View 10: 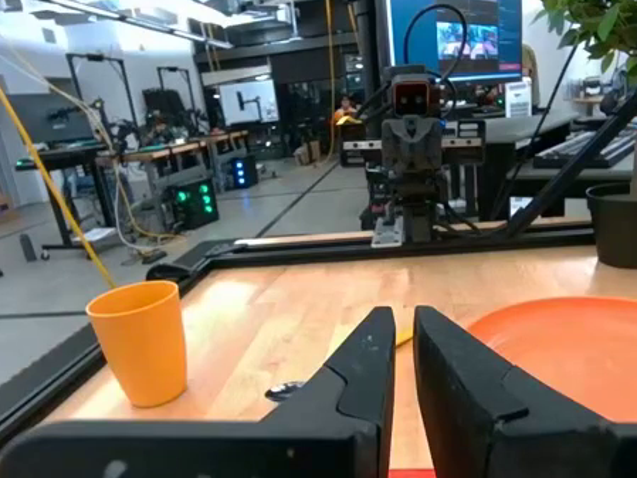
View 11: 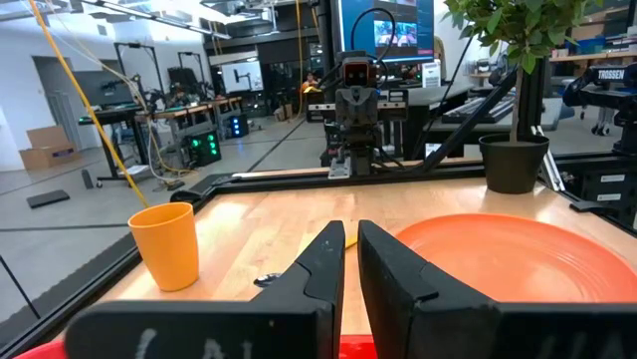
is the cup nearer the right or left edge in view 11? left
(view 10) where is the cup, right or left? left
